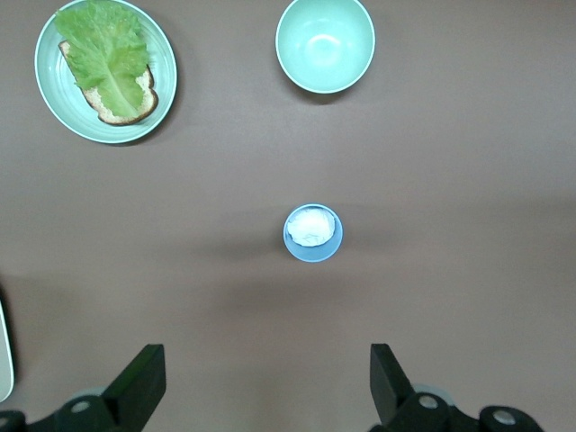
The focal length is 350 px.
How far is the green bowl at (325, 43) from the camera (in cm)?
48.4
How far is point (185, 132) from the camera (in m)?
0.538
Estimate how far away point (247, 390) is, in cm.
61.4
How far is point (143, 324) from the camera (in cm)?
58.9
